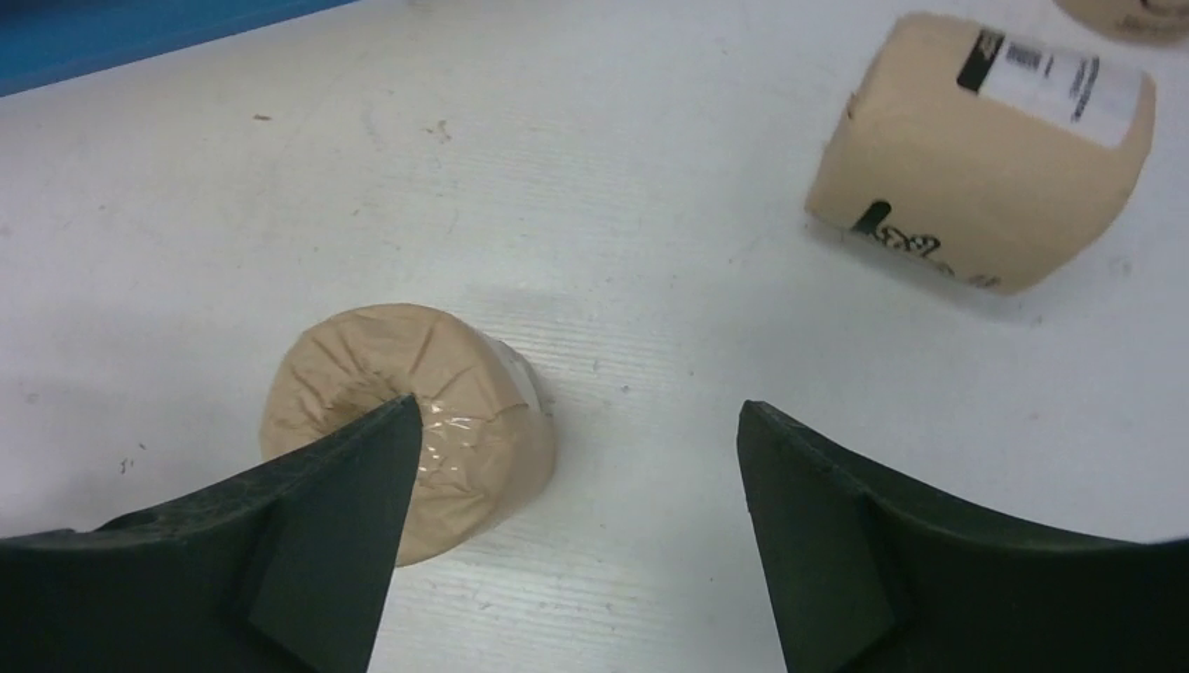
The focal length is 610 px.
* **the tan paper towel roll at pixel (989, 147) width, estimated:** 115 millimetres
